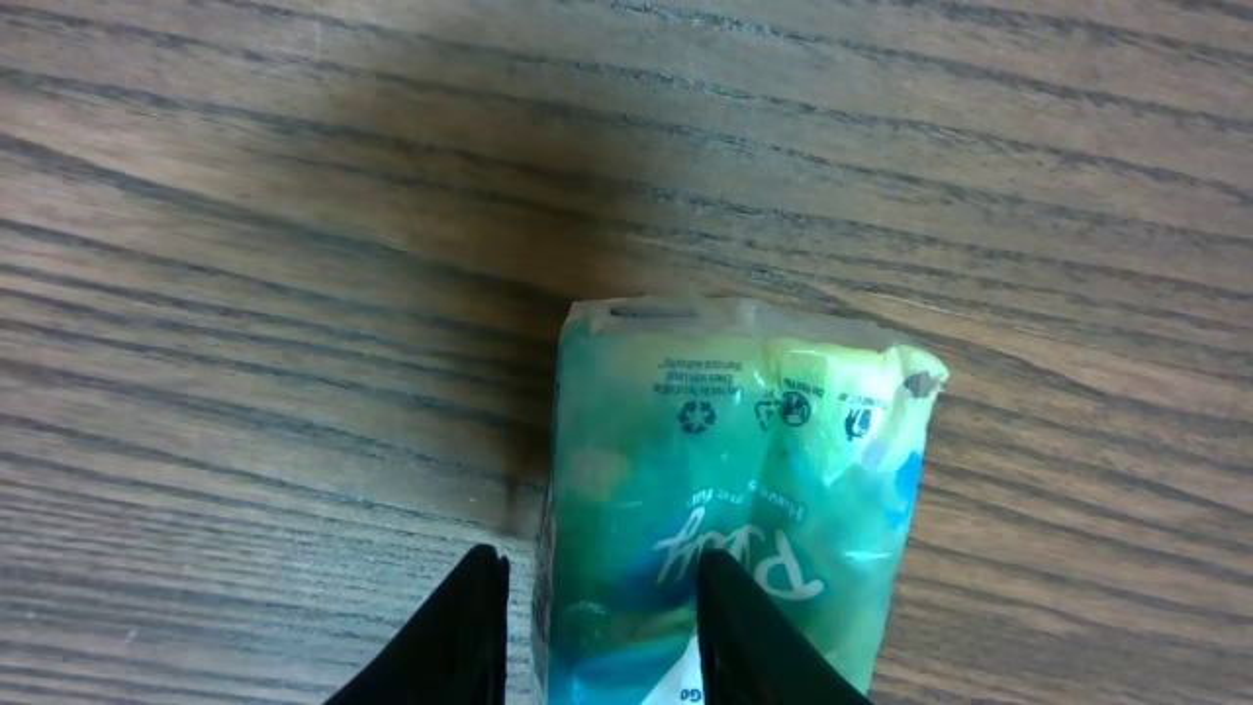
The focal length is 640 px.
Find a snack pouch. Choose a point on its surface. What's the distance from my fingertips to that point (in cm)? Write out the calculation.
Where the fingertips would meet: at (619, 583), depth ≈ 9.5 cm
Snack pouch: at (746, 404), depth ≈ 8.1 cm
Ahead = object depth - fingertip depth = 8.1 - 9.5 = -1.4 cm
Right of the fingertips ≈ 1.6 cm
Down from the fingertips ≈ -2.8 cm
Straight-line distance = √(ahead² + right² + down²) = √((-1.4)² + 1.6² + (-2.8)²) = 3.5 cm
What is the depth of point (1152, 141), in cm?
10.0
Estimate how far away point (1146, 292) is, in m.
0.106
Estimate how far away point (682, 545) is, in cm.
8.2
